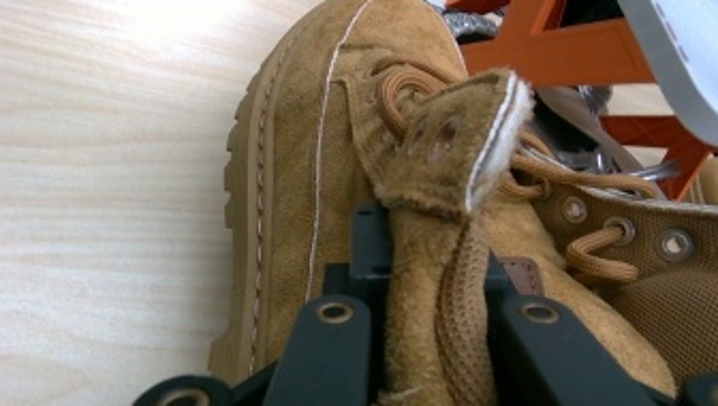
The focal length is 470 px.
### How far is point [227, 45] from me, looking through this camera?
0.307 metres

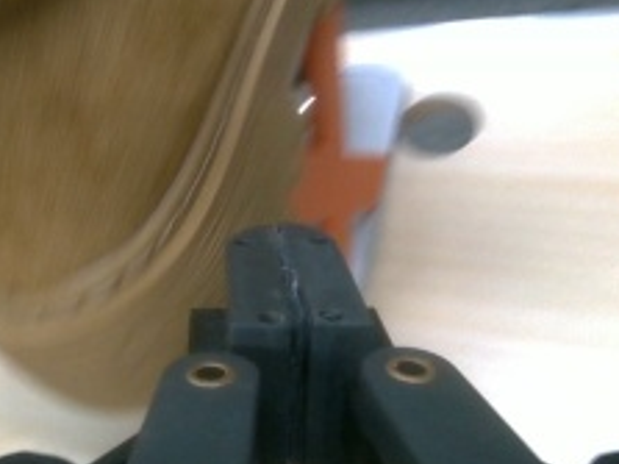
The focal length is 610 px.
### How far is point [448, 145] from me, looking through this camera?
0.387 metres

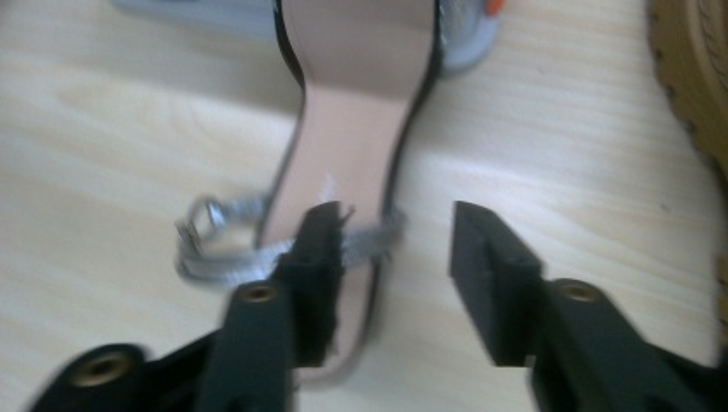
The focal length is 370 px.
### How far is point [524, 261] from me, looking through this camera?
0.075 metres

